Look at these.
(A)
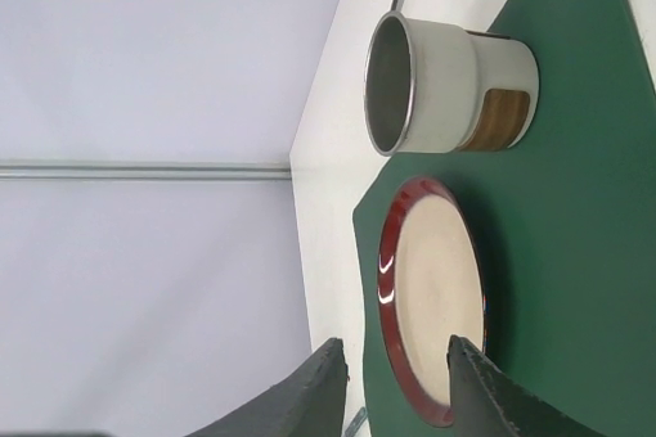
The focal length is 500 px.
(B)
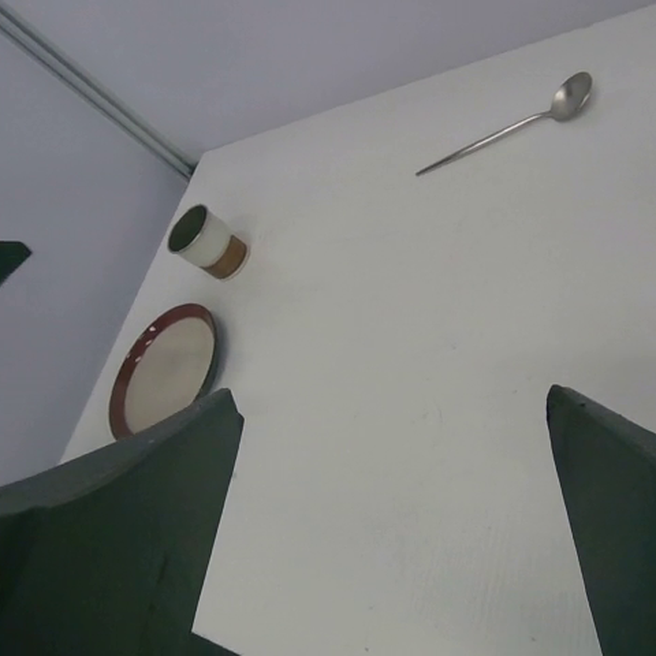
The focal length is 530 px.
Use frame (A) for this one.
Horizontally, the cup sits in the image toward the right.
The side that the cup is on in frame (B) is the left.
